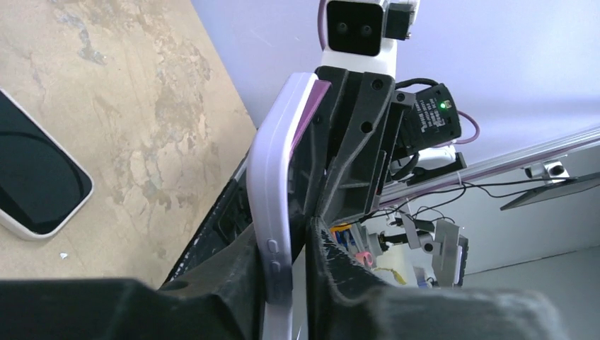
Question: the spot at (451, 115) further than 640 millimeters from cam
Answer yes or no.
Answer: no

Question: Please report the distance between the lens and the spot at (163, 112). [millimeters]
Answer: 436 millimeters

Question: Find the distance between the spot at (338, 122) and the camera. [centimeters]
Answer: 20.7 centimeters

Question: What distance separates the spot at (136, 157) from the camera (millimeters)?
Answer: 363 millimeters

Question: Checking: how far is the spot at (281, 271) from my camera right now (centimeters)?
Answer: 10.1 centimeters

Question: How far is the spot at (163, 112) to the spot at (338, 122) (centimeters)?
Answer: 32.7 centimeters

